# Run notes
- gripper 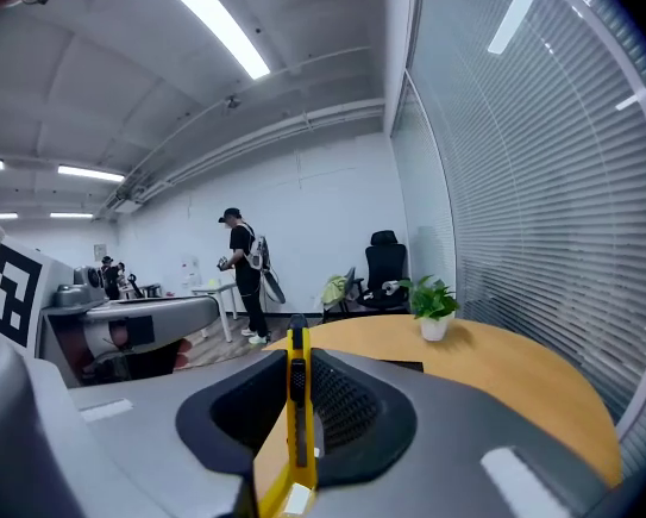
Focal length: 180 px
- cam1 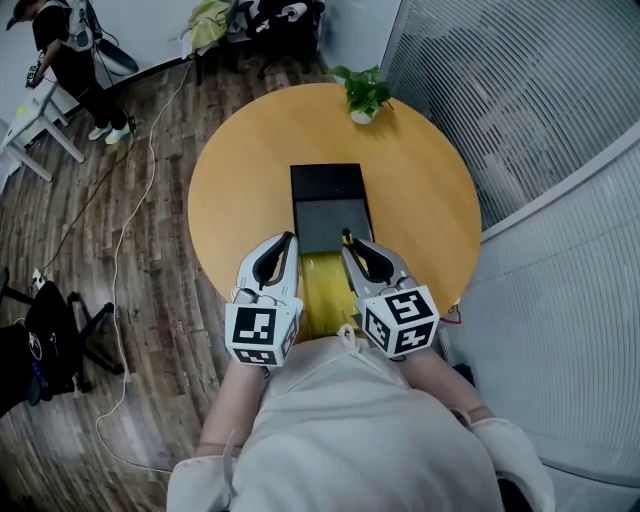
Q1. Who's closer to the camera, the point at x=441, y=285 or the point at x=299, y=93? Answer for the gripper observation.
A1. The point at x=441, y=285

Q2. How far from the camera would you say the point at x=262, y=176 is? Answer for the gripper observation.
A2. Around 2.66 m

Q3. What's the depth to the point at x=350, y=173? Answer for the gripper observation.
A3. Around 2.39 m

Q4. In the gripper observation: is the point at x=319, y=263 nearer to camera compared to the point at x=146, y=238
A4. Yes

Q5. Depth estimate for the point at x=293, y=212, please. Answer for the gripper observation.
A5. Around 2.61 m

